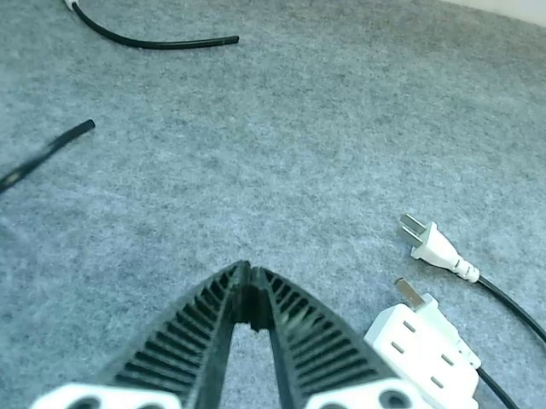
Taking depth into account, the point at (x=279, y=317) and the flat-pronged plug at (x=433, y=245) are 15 centimetres apart.
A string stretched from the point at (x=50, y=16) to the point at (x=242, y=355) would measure 26 centimetres.
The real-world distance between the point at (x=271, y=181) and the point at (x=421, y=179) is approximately 11 centimetres.
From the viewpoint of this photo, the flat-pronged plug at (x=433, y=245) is 22 centimetres away.
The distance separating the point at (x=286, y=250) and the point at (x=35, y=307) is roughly 12 centimetres.
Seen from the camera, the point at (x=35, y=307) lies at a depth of 17 centimetres.
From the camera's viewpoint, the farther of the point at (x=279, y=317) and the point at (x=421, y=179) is the point at (x=421, y=179).
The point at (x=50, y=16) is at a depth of 27 centimetres.
